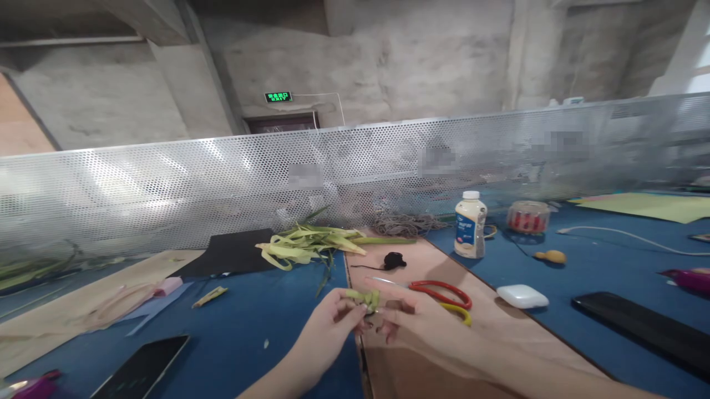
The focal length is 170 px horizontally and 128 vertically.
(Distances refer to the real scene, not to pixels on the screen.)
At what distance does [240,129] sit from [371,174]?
7.843 ft

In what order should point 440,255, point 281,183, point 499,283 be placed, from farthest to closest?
point 281,183, point 440,255, point 499,283

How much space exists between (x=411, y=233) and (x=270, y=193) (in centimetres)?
52.4

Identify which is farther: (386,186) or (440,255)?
(386,186)

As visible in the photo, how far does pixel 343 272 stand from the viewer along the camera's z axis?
1.417 ft

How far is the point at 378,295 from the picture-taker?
259mm

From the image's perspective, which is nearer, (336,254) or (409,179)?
(336,254)

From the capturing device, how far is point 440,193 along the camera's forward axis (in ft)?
2.304

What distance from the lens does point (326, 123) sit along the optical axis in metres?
2.304

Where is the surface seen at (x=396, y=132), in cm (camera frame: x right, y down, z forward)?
(17.0, -30.3, 59.8)

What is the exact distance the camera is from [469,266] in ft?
1.345

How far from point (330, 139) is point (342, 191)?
23.5 centimetres

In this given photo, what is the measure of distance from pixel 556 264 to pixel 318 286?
0.527 metres

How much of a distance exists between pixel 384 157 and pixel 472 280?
0.506 m

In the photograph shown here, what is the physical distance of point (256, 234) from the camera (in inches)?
26.07

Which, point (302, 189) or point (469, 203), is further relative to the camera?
point (302, 189)

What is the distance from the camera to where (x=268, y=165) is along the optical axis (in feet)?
1.966

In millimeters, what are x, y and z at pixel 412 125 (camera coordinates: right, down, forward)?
(224, -331, 596)

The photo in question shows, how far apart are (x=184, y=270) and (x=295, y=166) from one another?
52.9 cm

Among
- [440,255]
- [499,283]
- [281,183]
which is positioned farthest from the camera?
[281,183]

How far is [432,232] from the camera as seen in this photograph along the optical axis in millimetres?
586

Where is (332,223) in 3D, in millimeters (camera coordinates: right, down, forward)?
(-59, 128, 684)

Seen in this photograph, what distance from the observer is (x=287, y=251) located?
1.615 ft
